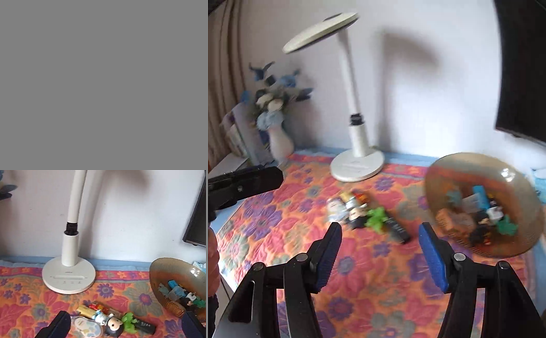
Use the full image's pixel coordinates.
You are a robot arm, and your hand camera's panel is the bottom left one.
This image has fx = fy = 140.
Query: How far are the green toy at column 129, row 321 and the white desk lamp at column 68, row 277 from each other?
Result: 20.3 centimetres
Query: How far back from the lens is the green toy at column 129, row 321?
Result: 28.0 centimetres
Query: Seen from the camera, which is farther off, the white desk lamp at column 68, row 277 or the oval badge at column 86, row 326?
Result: the white desk lamp
